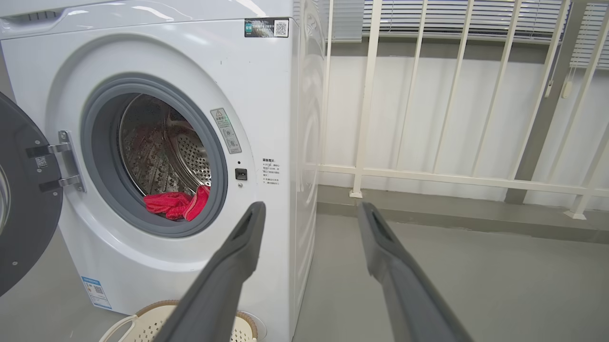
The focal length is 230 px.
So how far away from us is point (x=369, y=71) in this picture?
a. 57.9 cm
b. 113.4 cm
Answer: b
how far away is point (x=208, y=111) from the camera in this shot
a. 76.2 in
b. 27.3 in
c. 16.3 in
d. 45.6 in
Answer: c
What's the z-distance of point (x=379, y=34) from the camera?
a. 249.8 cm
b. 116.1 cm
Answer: b
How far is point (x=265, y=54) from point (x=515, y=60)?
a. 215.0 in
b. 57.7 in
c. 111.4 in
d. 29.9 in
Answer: b
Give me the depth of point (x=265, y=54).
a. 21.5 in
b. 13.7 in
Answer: b
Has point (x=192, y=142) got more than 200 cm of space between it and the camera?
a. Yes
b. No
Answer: b
